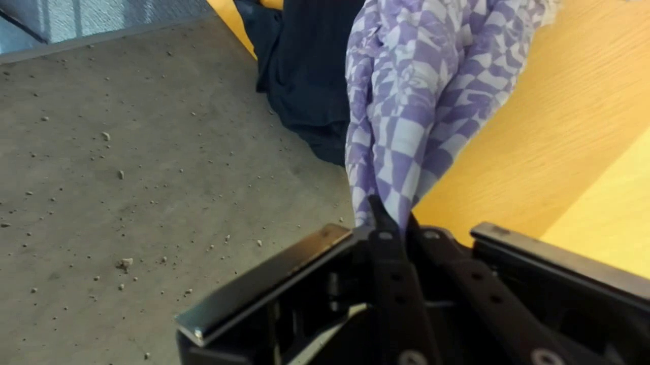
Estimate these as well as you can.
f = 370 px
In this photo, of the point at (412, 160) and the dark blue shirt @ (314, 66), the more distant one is the dark blue shirt @ (314, 66).
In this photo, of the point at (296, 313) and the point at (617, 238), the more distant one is the point at (617, 238).
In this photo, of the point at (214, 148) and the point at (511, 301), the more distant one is the point at (214, 148).
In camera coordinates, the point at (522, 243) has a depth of 12 cm.
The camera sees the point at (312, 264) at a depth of 11 cm.
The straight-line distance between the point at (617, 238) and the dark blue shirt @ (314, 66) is 53 cm.
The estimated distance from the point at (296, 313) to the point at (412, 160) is 8 cm.
